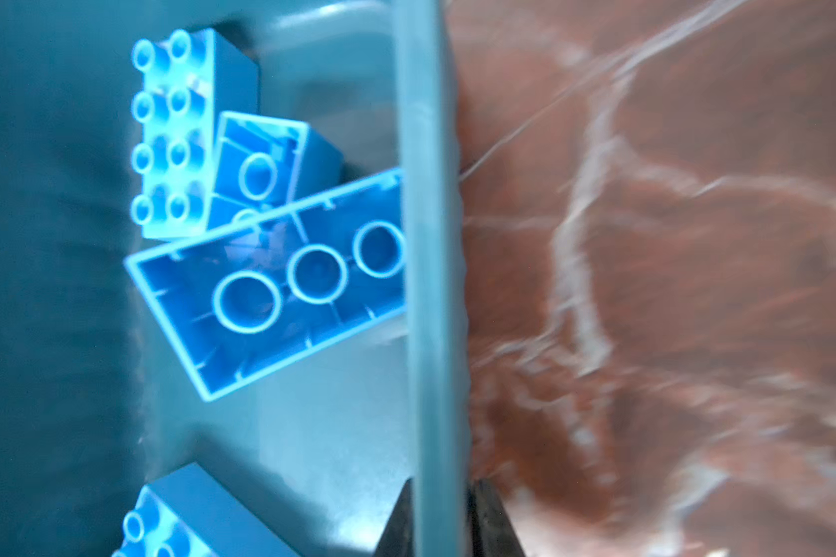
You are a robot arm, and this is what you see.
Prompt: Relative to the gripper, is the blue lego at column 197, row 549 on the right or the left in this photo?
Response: left

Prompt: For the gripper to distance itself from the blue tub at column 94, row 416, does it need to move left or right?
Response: right

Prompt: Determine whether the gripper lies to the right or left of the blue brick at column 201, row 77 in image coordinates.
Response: right

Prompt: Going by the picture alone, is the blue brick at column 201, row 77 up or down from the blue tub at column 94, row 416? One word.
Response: up

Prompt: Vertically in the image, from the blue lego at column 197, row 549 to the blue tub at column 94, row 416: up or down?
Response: up

